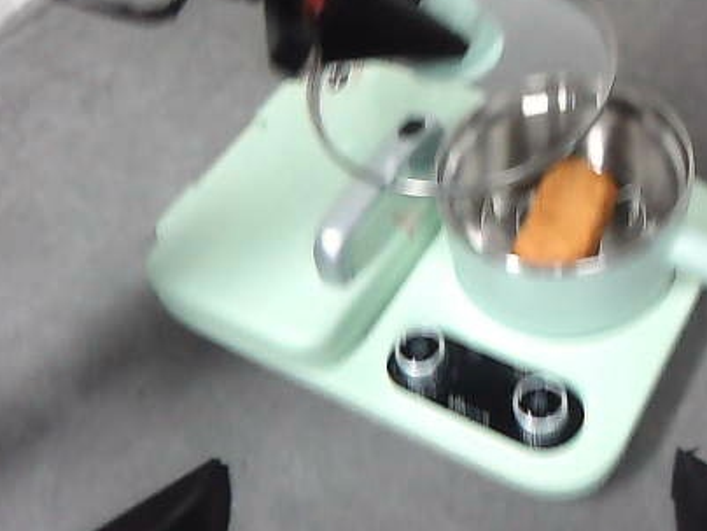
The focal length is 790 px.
the potato at x=564, y=211 range from camera ... 45.4 cm
the point at x=265, y=72 to the point at x=471, y=67 depth separation ... 39.1 cm
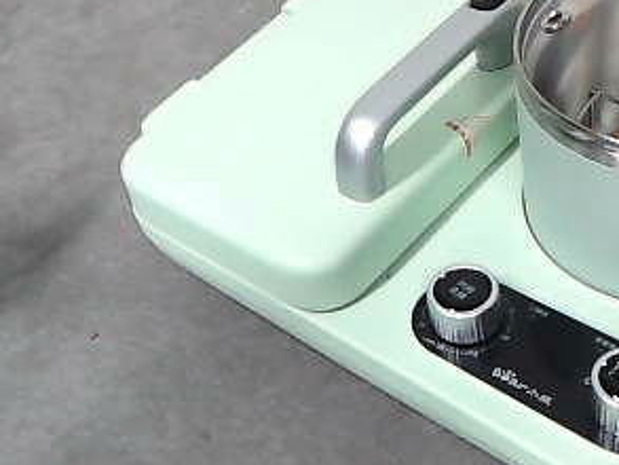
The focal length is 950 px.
the point at x=322, y=7 range from camera ... 59.3 cm
the point at x=49, y=79 to the point at x=355, y=392 depth separation ... 26.6 cm
